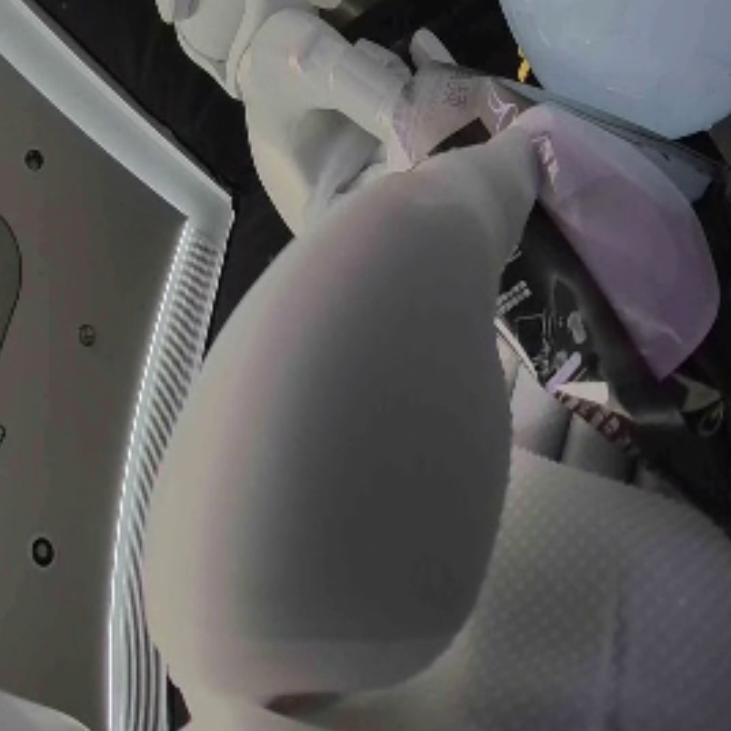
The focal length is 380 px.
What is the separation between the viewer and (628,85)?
111mm

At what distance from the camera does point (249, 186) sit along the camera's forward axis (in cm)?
174.6

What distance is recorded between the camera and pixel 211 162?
1.680m

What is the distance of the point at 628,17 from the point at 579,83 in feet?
0.127

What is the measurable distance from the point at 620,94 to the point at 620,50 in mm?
19

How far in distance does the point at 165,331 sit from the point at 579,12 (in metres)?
1.704

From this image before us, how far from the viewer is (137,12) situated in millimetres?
1000

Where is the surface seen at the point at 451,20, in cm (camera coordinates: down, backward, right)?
(-89.3, -94.6, 26.2)

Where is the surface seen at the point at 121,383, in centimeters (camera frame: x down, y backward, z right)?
(10.1, -133.5, -97.4)

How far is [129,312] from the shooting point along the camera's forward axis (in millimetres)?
1381

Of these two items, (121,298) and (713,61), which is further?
(121,298)

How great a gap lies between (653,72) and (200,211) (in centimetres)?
191.5

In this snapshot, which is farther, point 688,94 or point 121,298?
point 121,298

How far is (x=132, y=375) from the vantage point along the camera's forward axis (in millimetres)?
1373

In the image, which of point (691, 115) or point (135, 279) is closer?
point (691, 115)

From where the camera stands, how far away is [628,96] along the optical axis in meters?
0.116

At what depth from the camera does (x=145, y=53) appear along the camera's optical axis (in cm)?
116.1
